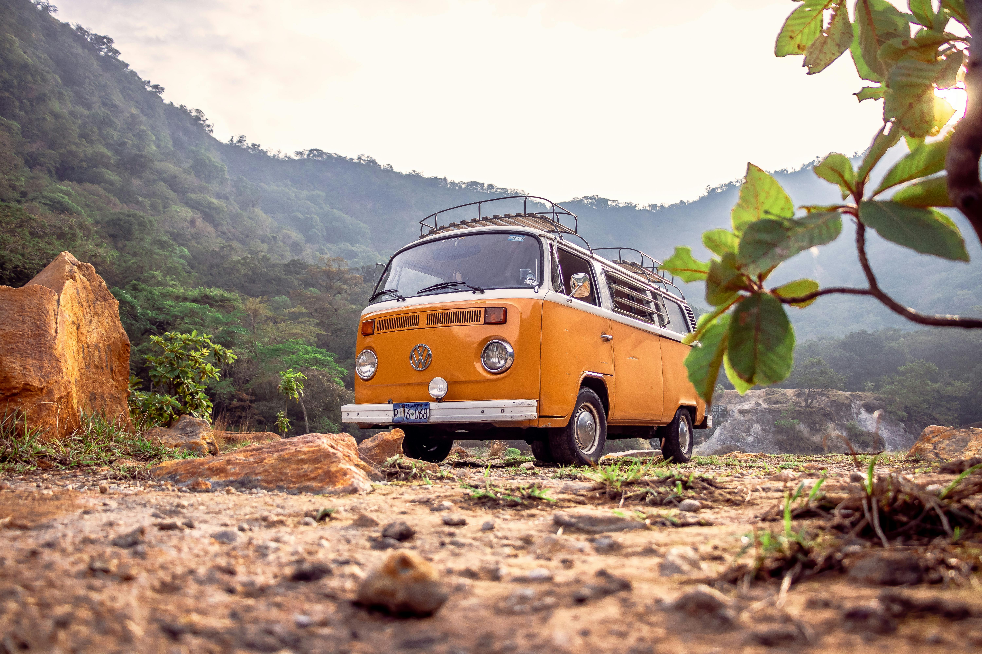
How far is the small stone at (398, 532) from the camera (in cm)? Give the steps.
Opposite edges: (384, 526), (414, 534)
Real size: about 10.8 cm
Apparent size = sqrt((414 - 384)^2 + (534 - 526)^2) = 31 px
Focal length: about 580 px
Distance from the camera = focal length * real size / apparent size = 580 * 10.8 / 31 = 202.1 cm
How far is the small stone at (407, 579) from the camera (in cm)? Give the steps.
Opposite edges: (356, 596), (448, 596)
Real size: about 19.9 cm
Apparent size = 448 - 356 = 92 px
Distance from the camera = focal length * real size / apparent size = 580 * 19.9 / 92 = 125.5 cm
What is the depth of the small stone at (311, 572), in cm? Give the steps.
Opposite edges: (292, 573), (332, 571)
Real size: about 10.4 cm
Apparent size = sqrt((332 - 292)^2 + (573 - 571)^2) = 40 px
Distance from the camera = focal length * real size / apparent size = 580 * 10.4 / 40 = 150.8 cm
